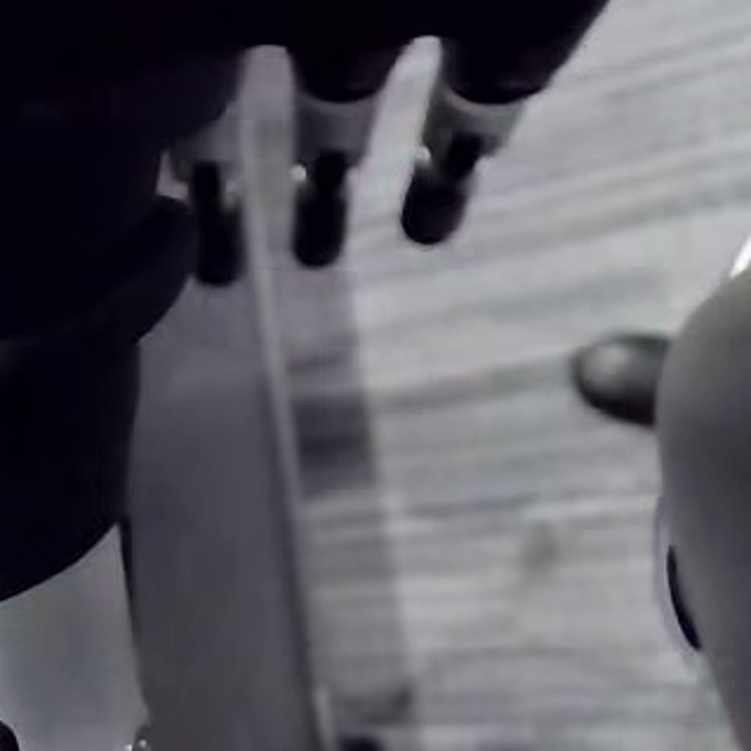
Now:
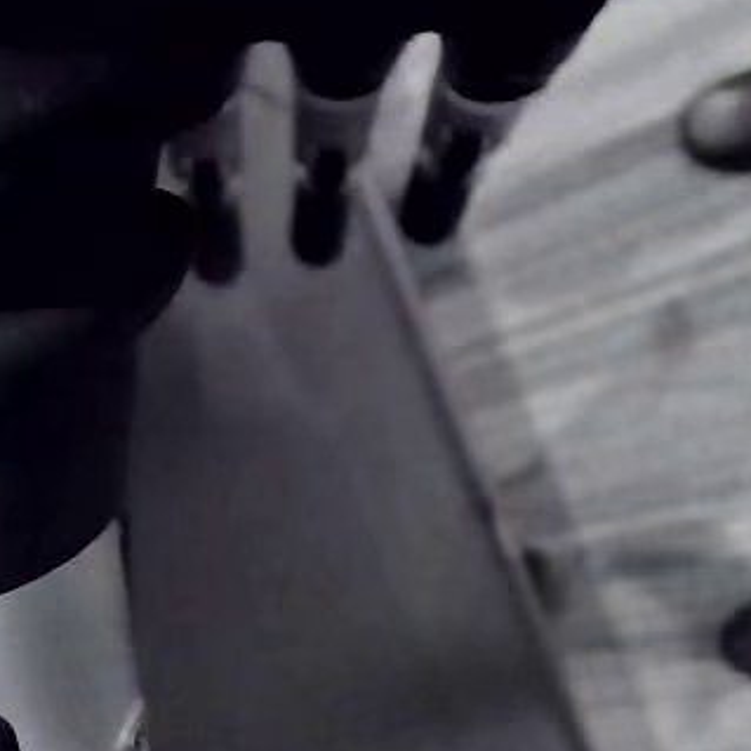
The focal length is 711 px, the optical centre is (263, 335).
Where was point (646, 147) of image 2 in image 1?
[543, 376]
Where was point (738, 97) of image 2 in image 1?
[626, 354]
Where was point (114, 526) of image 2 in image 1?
on the gripper
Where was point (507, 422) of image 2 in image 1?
[373, 603]
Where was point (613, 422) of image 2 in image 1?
[470, 627]
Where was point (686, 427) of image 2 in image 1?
[535, 649]
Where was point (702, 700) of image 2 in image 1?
out of view
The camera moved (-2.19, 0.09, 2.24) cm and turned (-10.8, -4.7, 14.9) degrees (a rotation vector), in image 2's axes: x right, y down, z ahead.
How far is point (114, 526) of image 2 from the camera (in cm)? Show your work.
Same point in image 1: it moves with the camera, so can't triangulate
Depth by eye ~ 7.9 cm
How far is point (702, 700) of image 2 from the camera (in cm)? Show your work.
Same point in image 1: out of view, so can't triangulate
Depth by eye ~ 58.5 cm
